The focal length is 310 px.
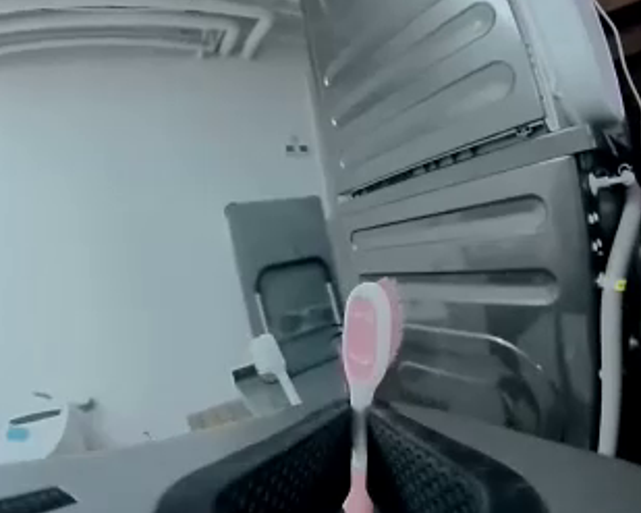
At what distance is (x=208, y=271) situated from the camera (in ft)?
6.161

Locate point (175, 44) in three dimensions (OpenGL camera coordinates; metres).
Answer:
(-0.966, 1.319, -1.717)

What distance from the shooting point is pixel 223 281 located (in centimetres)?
190.9

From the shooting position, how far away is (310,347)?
6.338 feet

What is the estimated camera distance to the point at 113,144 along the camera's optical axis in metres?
1.684

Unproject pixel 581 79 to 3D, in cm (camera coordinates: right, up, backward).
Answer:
(32.5, 22.6, -28.0)

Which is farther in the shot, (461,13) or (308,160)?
(308,160)

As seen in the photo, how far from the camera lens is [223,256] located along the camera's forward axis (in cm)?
192.7

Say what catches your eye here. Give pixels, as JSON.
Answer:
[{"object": "pink toothbrush", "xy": [368, 347]}]

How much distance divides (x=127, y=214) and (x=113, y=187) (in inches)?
7.16

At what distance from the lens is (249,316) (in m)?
1.820

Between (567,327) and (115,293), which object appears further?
(115,293)

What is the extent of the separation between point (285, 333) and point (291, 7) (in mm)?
2046

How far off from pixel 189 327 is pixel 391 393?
1.477 metres

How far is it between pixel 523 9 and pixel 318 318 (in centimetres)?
187.3

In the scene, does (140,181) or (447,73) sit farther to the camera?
(140,181)

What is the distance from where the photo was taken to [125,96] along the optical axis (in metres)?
1.709

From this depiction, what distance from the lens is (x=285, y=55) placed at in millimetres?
2192
